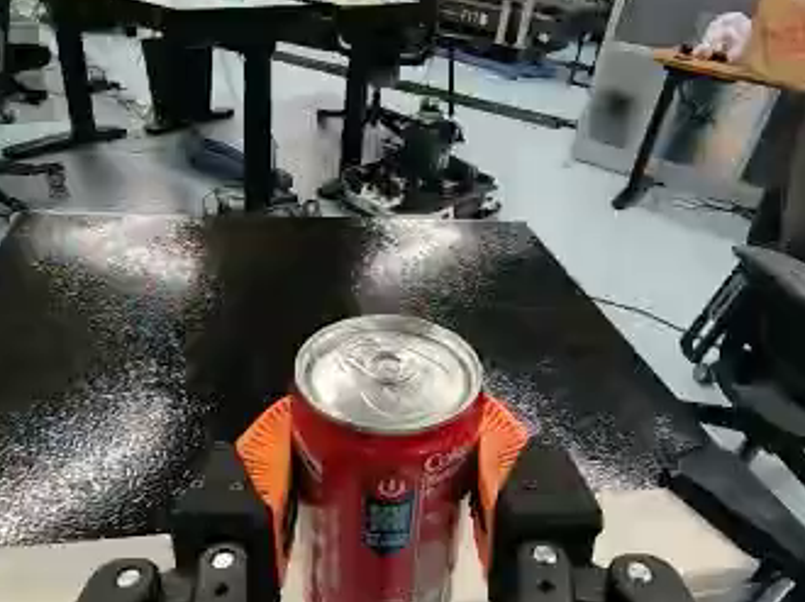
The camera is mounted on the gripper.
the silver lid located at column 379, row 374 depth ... 166 millimeters
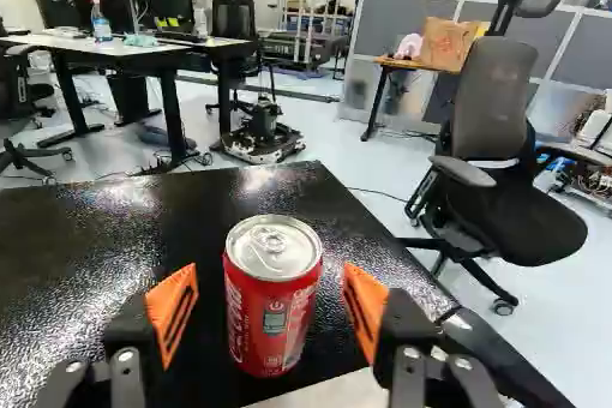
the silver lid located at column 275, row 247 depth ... 155 millimeters
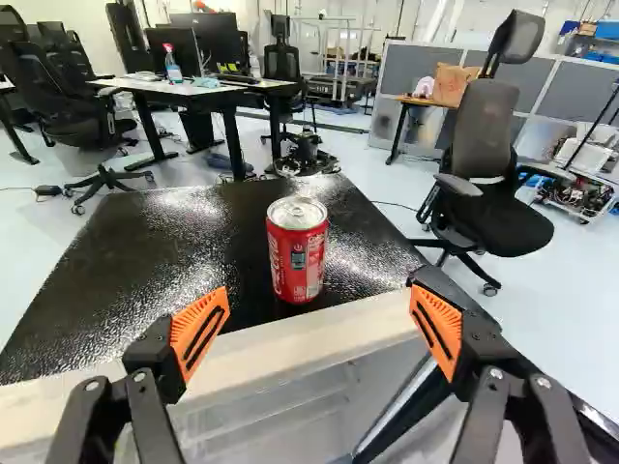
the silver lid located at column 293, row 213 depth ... 203 millimeters
